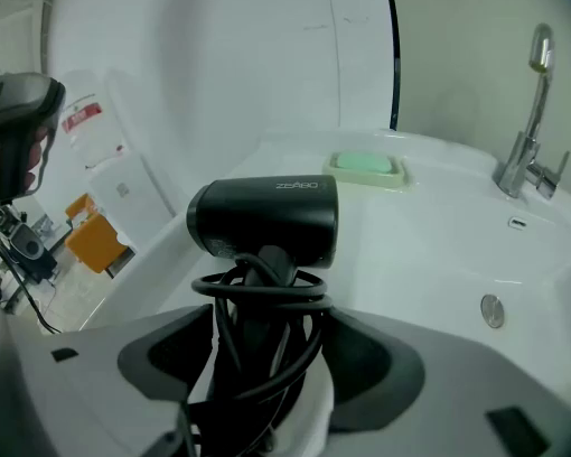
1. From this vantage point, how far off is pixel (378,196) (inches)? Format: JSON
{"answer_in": 9}
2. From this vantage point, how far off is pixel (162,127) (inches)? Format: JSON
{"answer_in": 18}
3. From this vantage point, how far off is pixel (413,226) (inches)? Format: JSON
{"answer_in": 7}
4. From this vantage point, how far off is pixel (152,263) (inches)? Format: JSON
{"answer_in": 6}
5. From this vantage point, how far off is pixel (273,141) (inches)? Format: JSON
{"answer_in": 13}
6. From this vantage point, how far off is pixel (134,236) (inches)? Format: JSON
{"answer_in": 27}
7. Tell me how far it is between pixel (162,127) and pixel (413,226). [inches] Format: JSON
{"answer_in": 30}
